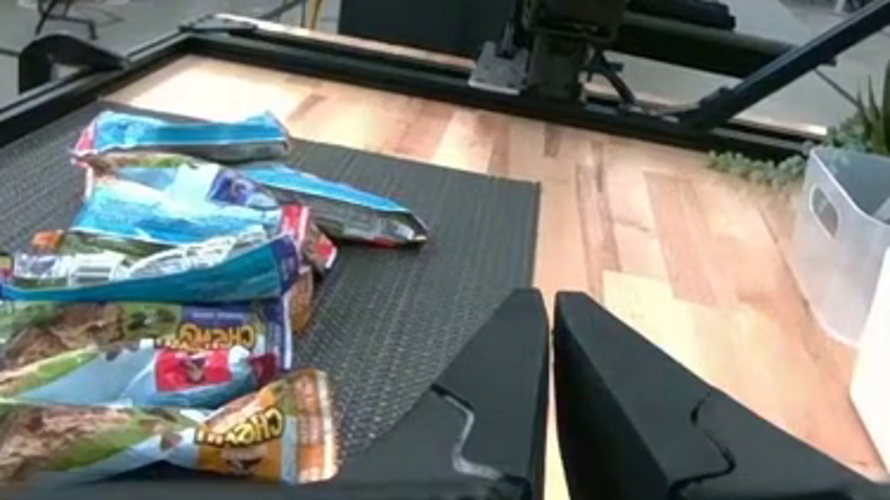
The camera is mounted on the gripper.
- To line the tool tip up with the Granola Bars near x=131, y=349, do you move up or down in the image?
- down
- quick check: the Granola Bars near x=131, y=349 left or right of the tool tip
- left
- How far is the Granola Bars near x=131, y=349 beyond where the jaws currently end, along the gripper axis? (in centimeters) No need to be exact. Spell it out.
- twenty centimetres
